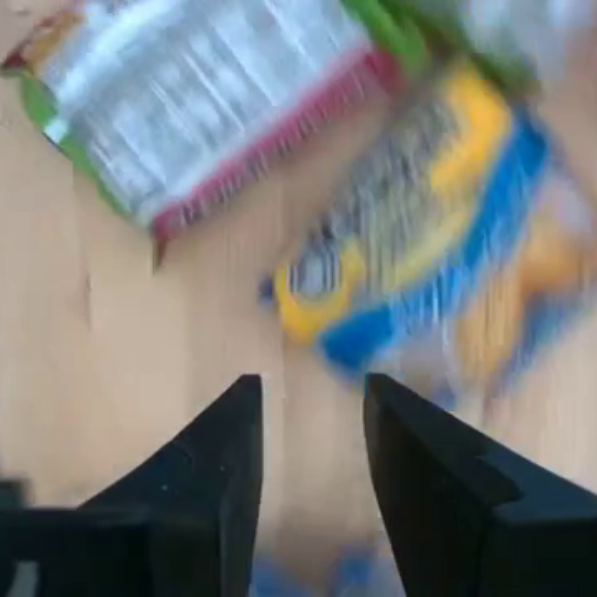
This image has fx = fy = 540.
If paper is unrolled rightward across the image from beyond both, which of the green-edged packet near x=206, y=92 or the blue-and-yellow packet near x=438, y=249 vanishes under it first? the green-edged packet
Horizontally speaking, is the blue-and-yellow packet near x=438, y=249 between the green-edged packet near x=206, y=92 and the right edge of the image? yes
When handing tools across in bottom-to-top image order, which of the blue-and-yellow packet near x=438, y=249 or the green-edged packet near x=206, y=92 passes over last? the green-edged packet
